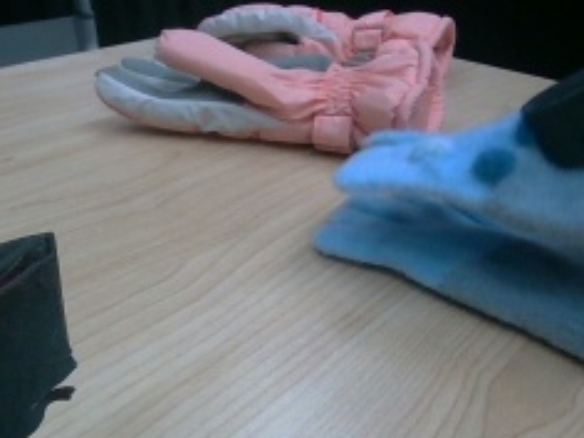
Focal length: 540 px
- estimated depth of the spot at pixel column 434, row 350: 7in.
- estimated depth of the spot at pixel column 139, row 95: 13in.
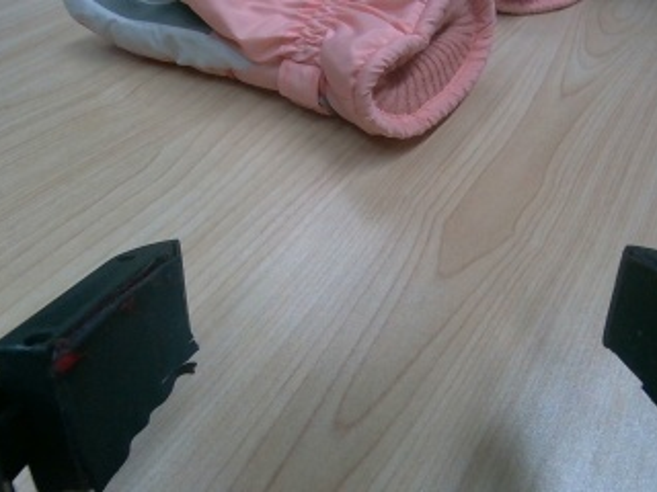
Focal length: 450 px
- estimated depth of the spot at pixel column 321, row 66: 7in.
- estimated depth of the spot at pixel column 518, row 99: 8in.
